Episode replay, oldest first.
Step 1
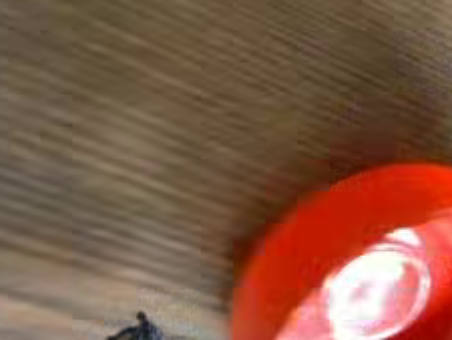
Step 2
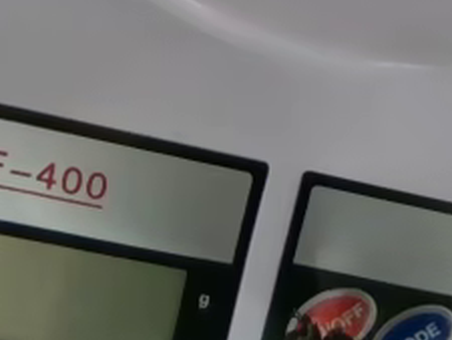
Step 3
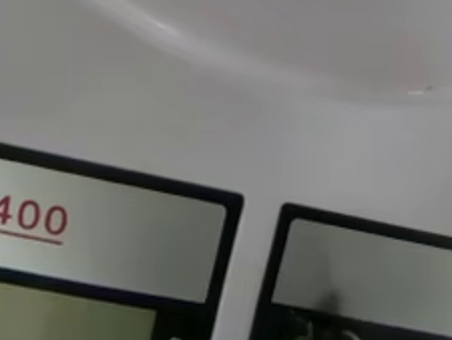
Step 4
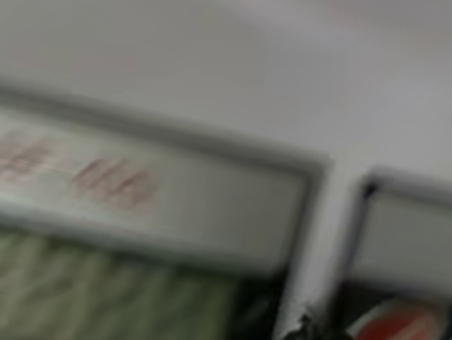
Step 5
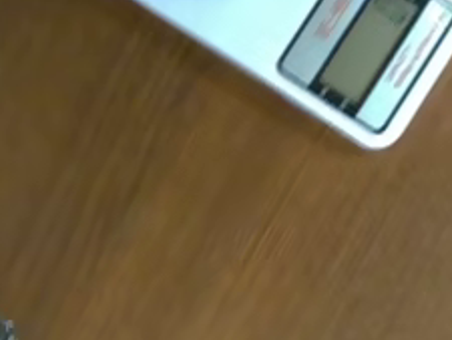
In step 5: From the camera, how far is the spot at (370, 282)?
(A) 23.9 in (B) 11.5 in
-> B
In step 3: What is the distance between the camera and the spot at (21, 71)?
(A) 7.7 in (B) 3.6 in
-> B
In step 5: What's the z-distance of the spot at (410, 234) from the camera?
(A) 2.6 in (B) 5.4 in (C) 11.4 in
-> C
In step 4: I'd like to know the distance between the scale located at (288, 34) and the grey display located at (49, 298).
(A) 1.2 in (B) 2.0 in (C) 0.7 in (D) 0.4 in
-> B
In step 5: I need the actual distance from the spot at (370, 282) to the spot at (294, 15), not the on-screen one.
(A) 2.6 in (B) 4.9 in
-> B
